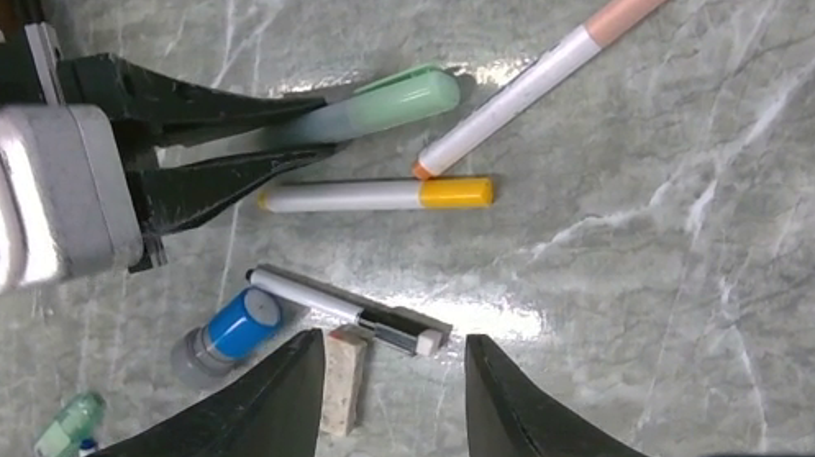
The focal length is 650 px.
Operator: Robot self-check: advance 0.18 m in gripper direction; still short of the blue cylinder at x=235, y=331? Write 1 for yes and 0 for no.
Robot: 0
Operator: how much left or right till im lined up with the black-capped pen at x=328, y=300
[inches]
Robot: Left by 1.5 in.
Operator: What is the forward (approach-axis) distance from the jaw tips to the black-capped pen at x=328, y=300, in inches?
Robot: 4.5 in.
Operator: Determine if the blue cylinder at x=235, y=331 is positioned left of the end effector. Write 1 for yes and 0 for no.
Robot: 1
